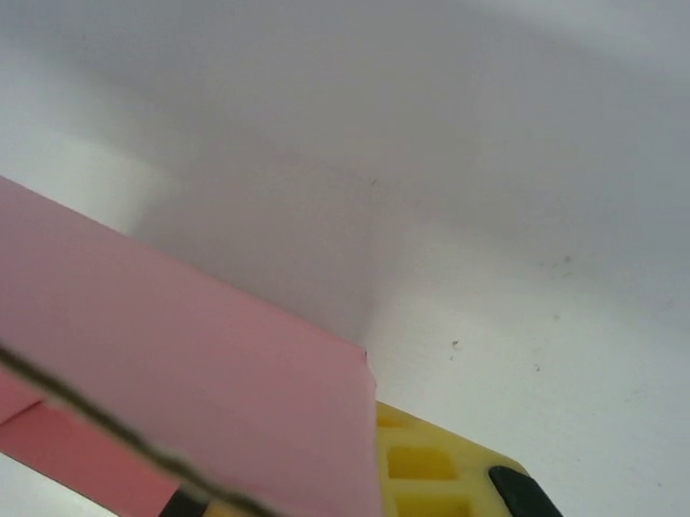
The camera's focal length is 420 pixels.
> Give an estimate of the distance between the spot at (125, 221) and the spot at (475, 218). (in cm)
Around 19 cm.
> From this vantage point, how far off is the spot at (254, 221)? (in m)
Around 0.23 m.
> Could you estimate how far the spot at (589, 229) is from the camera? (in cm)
Around 22 cm.
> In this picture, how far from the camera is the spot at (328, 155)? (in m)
Around 0.23 m.
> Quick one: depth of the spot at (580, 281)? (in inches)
Around 8 in.
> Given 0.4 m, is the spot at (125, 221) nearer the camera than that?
Yes.
